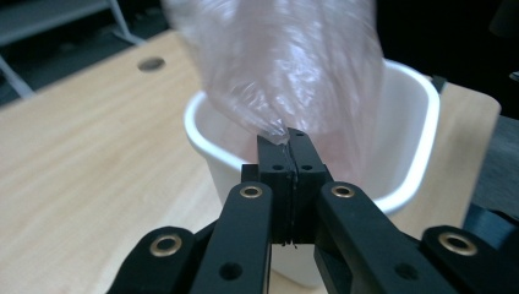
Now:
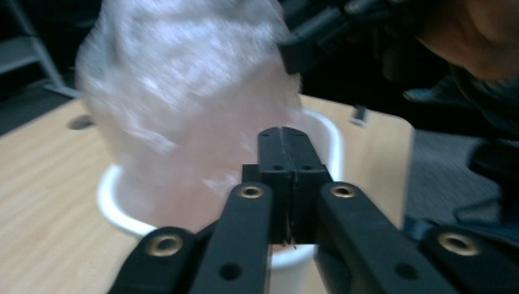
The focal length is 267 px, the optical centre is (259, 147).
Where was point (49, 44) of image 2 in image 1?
out of view
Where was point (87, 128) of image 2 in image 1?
[154, 71]
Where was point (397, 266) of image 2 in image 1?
on the gripper
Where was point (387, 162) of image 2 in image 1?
[462, 141]
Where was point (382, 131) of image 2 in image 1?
[461, 107]
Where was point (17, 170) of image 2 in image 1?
[96, 102]
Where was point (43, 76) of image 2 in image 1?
[113, 22]
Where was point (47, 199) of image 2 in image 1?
[119, 130]
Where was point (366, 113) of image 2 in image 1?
[445, 85]
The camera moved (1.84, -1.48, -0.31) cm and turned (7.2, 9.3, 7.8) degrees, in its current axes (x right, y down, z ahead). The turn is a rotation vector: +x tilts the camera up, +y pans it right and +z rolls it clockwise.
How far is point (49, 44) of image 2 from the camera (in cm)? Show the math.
In image 1: out of view, so can't triangulate
Depth by eye ≈ 178.9 cm
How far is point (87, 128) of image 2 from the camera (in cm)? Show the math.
In image 1: (154, 71)
Lens distortion: small
Without the rotation = (154, 71) rotated by (-7.2, -9.3, -7.8) degrees = (96, 120)
Parallax in x = 96 − 87 = 9 px, too small to triangulate
Depth by eye ≈ 44.7 cm
